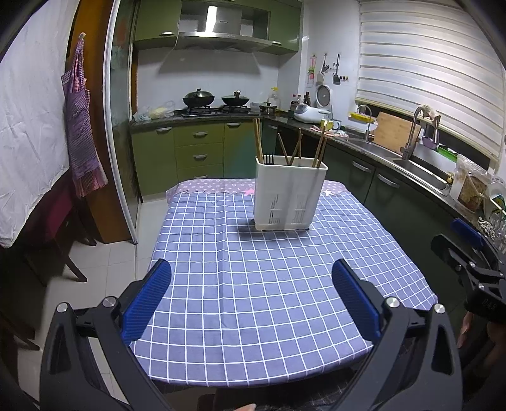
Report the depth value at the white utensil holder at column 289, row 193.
15.3 inches.
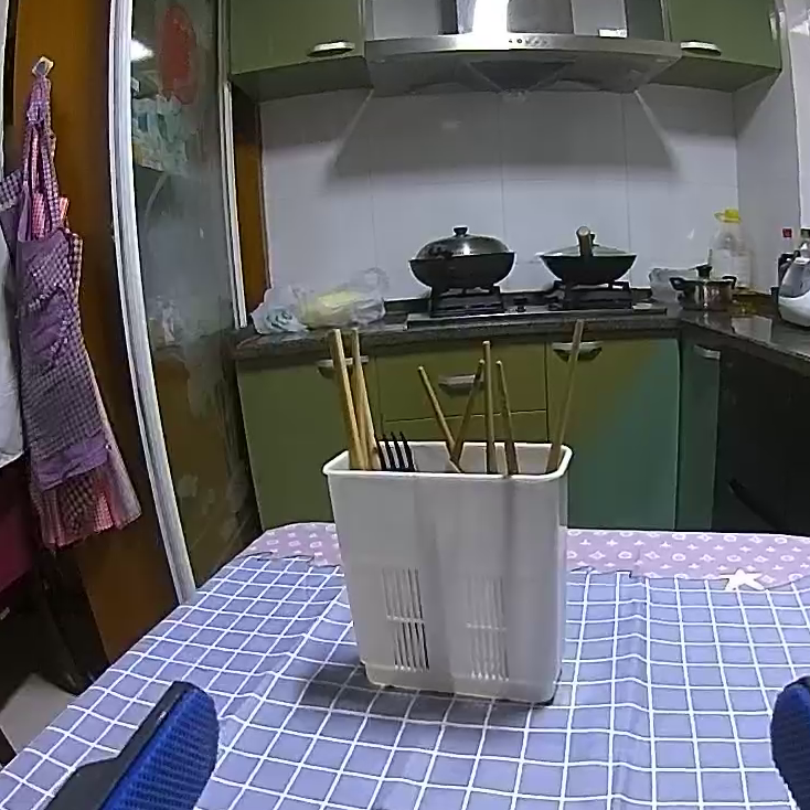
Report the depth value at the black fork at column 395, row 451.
17.6 inches.
